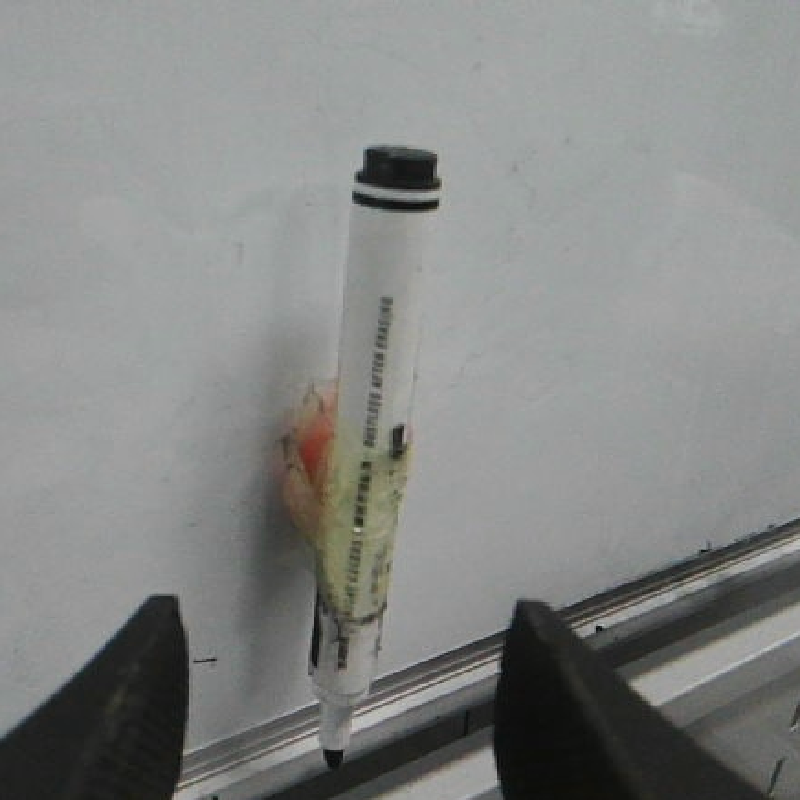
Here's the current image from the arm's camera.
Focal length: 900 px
1. In a horizontally flipped print of this photo, which half, left or right, should you tell a friend to check for the part of the bare whiteboard located at (52,221)?
[A] left
[B] right
[B] right
2. Which way should a virtual pan shift the view, left or right, so that the bare whiteboard located at (52,221) drifts toward the edge?
[A] left
[B] right
[B] right
